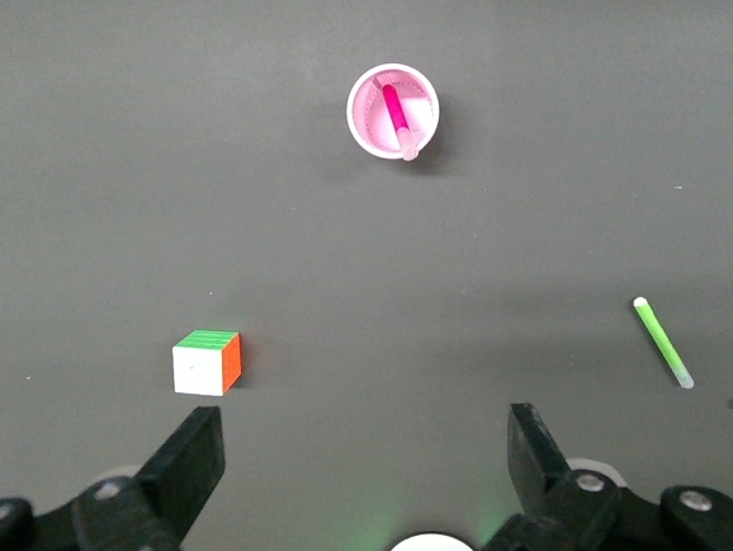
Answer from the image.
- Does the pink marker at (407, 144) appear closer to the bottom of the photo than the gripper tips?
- no
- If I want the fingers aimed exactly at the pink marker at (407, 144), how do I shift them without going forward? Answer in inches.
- 0.7 inches right, 5.4 inches up
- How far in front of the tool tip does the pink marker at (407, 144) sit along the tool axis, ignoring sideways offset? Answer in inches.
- 12.6 inches
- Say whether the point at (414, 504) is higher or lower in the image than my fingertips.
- lower
